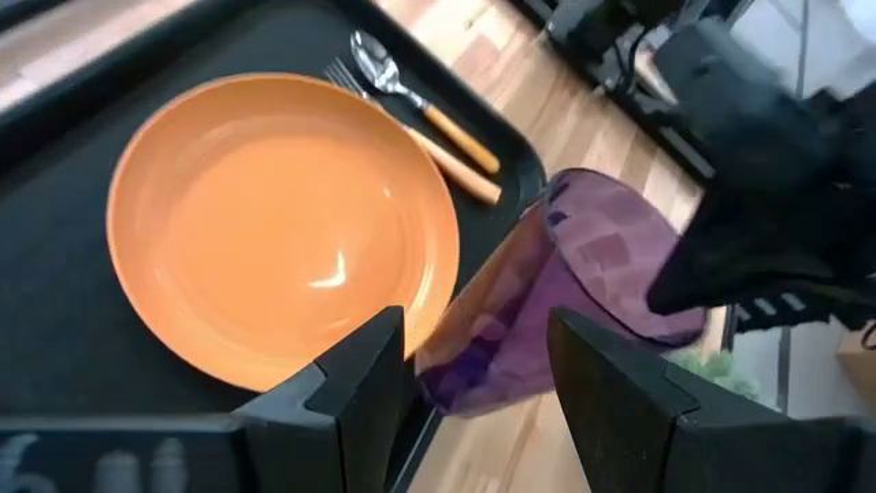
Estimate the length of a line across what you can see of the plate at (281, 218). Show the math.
True size ≈ 25.0 cm
Edge pixels: (113, 266), (444, 185)
Size in pixels = √((444 − 113)² + (266 − 185)²) = 341 px
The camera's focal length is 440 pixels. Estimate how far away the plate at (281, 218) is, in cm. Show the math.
Distance = focal length × true size ÷ size in pixels = 440 × 25.0 ÷ 341 = 32.3 cm
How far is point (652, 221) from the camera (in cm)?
22.6
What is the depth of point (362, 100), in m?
0.386
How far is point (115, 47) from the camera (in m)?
0.316
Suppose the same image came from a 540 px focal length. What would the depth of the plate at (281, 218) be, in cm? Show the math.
Distance = focal length × true size ÷ size in pixels = 540 × 25.0 ÷ 341 = 39.6 cm
